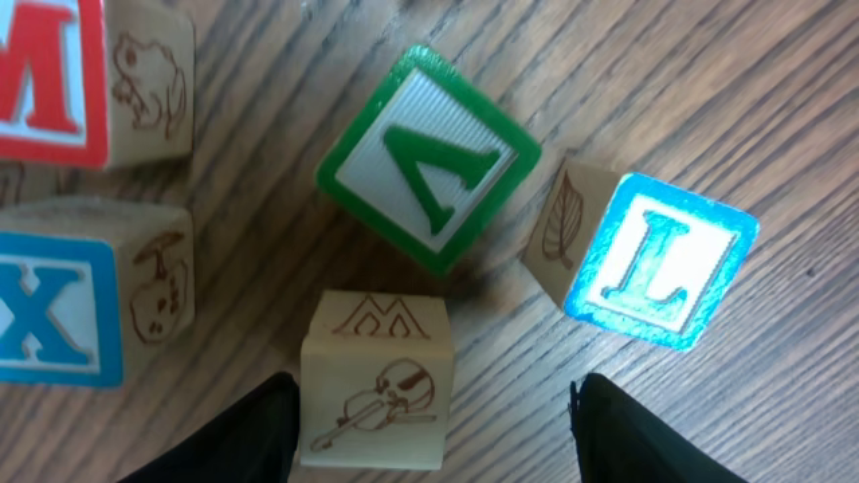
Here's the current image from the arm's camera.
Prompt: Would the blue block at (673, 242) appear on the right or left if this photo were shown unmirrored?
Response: right

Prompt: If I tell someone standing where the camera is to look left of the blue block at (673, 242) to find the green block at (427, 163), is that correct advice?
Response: yes

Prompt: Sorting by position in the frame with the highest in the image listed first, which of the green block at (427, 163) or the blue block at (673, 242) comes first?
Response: the green block

